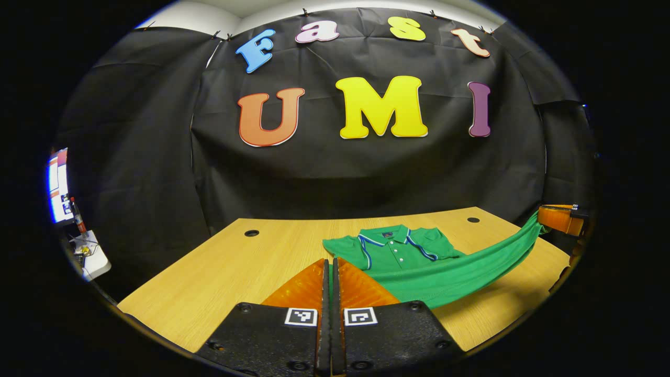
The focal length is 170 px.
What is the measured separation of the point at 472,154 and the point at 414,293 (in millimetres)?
666

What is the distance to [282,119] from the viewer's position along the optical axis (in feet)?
1.948

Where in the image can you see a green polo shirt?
(398,251)

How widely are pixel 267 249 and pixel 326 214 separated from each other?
318 mm

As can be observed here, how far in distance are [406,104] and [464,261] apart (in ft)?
1.974

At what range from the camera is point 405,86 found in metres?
0.484

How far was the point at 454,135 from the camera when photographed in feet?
1.655

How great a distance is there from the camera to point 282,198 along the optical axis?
2.216 feet

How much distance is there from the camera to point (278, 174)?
63.8cm

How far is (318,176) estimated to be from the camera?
62.7 cm

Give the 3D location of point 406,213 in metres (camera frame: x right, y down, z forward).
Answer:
(0.297, 0.110, 0.636)

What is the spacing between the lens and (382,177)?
0.607 m

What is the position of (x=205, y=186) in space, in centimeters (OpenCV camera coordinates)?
(-61.5, -2.1, 61.5)

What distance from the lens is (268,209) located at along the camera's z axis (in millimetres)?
691

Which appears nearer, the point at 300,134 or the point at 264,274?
the point at 264,274

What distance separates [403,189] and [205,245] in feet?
2.474

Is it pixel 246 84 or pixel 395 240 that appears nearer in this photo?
pixel 395 240

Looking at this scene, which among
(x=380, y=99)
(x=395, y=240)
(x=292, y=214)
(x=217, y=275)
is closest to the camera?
(x=217, y=275)
